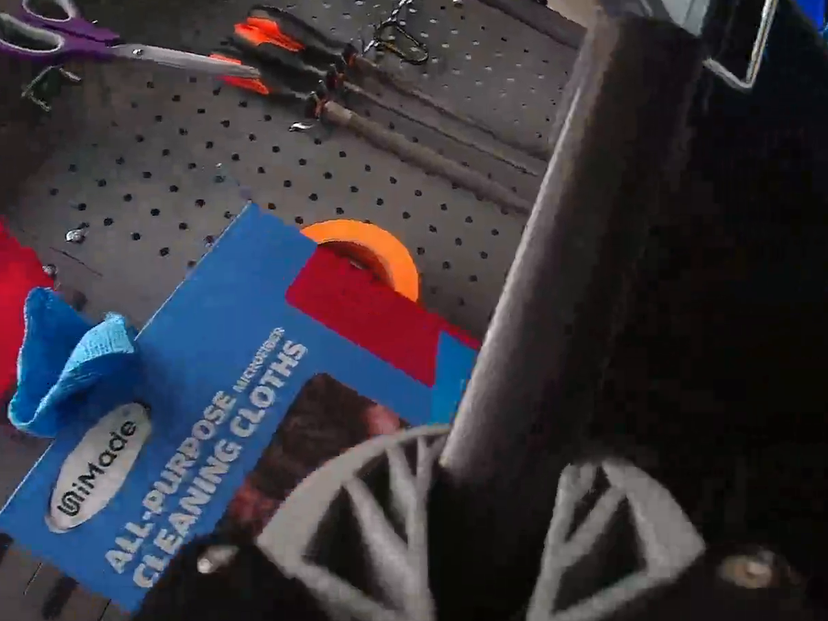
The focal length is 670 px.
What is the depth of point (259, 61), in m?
0.57
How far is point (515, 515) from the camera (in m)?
0.10
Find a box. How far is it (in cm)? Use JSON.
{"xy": [277, 358], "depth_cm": 29.6}
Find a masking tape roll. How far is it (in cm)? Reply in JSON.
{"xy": [356, 240], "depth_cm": 49.8}
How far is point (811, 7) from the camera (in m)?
0.54
